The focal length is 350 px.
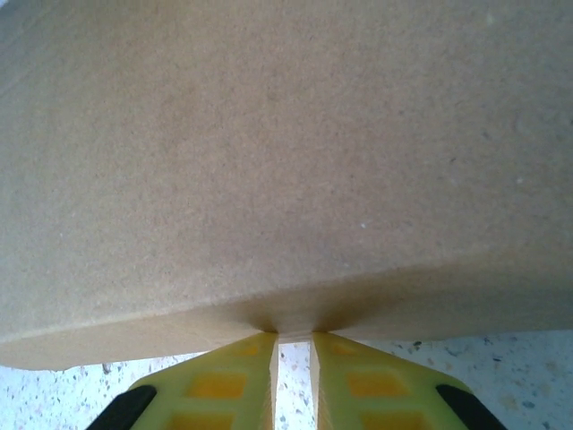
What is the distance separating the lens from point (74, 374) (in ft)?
0.56

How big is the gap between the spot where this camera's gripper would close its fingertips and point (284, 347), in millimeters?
33

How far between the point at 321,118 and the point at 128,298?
62mm

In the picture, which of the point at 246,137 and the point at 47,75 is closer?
the point at 246,137

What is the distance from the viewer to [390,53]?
66 mm

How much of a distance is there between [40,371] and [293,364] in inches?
5.86

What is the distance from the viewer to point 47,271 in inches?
4.07

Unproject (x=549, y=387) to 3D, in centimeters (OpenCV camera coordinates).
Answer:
(6.7, 4.3, 8.9)

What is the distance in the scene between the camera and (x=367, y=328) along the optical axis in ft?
0.31

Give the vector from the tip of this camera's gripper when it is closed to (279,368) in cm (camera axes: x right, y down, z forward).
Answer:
(-0.4, 1.8, 3.0)

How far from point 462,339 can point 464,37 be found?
0.08 m

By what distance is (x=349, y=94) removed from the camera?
0.224 feet

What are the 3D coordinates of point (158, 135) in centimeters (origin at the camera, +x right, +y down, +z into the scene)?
(-3.4, -2.2, 9.2)

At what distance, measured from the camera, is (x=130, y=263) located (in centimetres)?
8.7

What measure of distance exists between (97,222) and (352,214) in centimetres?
7.2

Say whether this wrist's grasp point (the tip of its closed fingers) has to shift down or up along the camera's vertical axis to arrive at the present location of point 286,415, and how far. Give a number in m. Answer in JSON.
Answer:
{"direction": "down", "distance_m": 0.032}

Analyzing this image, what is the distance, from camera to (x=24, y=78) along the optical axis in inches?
5.36

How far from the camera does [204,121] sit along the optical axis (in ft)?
0.28

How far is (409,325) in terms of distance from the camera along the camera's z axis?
0.09m

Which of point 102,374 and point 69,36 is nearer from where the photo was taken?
point 69,36

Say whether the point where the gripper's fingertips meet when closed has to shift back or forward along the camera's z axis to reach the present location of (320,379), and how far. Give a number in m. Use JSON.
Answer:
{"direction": "back", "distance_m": 0.026}

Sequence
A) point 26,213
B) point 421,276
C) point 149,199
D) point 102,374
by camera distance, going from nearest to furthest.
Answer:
point 421,276 → point 149,199 → point 26,213 → point 102,374

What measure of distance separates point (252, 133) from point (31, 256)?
0.09 metres

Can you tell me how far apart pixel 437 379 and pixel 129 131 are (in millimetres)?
97

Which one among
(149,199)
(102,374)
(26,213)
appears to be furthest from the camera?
(102,374)

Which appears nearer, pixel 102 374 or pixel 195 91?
pixel 195 91

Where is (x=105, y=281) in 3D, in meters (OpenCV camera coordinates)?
(-0.047, 0.016, 0.090)
